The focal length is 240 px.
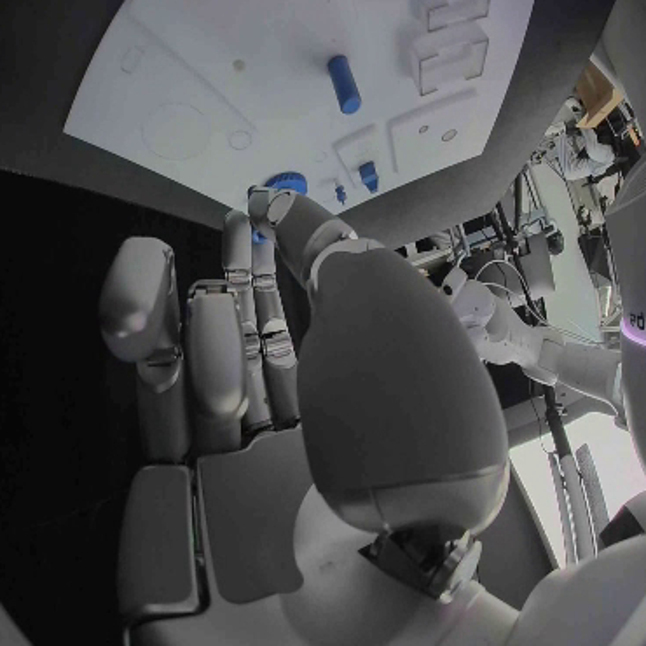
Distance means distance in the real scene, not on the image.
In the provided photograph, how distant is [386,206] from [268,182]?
26.8 centimetres

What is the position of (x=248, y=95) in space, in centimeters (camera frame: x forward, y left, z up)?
(14.4, 6.0, 14.5)

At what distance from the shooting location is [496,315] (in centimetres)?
39.3

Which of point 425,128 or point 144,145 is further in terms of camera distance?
point 425,128

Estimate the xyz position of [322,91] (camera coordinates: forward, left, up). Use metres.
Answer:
(0.162, 0.000, 0.160)

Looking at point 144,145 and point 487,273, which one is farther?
point 487,273

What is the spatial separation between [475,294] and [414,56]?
358 millimetres

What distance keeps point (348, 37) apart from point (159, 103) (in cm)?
15.1

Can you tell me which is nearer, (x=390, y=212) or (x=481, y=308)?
(x=481, y=308)

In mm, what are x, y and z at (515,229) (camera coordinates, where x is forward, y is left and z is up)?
(667, -722, 256)

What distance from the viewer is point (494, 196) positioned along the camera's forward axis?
1.670 ft

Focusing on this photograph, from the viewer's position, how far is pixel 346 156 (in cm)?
25.3

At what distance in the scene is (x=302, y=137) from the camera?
0.686ft

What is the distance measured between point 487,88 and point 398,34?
5.66 inches

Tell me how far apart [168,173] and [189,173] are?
0.023 meters

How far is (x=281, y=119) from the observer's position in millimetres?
181

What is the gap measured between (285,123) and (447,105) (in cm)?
18.0

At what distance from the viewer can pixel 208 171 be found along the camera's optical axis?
212mm

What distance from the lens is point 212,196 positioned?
0.252m

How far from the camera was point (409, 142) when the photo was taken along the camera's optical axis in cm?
24.5

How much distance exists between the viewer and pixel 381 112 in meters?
0.199

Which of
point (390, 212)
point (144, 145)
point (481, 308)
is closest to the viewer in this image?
point (144, 145)

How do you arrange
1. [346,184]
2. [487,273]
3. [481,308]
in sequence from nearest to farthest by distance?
[346,184]
[481,308]
[487,273]
